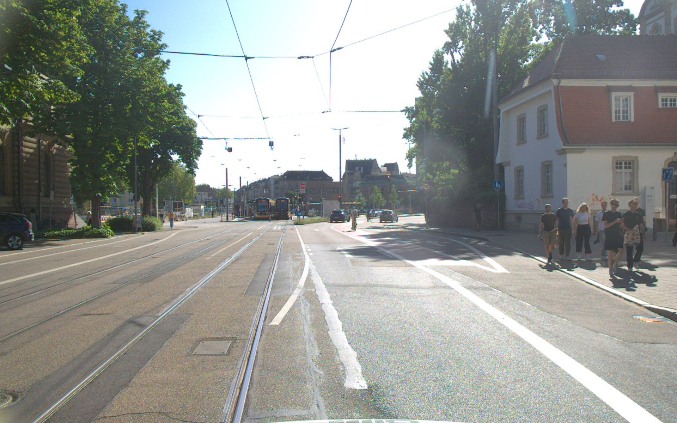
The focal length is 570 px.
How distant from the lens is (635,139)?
2957 cm

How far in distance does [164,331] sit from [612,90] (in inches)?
1147

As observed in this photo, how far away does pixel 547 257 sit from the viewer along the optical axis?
18838 mm

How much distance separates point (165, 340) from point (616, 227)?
39.0 feet

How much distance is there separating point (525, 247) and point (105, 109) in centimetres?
2369

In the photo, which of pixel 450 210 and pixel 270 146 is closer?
pixel 270 146

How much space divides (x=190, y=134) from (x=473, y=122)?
24.3 metres

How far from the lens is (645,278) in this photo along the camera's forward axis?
12973 millimetres

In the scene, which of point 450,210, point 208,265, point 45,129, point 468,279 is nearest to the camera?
point 468,279

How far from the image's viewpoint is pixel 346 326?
7478mm

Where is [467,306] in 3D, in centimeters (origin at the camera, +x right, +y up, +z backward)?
(203, -155, -939)

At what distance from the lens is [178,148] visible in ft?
164

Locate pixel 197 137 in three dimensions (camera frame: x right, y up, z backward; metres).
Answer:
(-12.33, 5.71, -48.08)

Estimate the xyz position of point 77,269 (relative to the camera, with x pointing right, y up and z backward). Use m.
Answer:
(-7.48, -1.63, -15.95)

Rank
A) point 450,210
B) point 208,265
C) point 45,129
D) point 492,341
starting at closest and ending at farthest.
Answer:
point 492,341 < point 208,265 < point 45,129 < point 450,210

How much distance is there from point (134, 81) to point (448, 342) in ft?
101

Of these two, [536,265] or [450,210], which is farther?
[450,210]

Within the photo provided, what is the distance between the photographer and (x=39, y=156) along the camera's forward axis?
129 feet

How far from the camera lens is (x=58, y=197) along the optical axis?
4252cm

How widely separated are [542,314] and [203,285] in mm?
6657

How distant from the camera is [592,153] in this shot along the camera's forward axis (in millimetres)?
29875

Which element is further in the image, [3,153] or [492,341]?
[3,153]

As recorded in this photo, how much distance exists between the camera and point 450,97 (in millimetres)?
48695
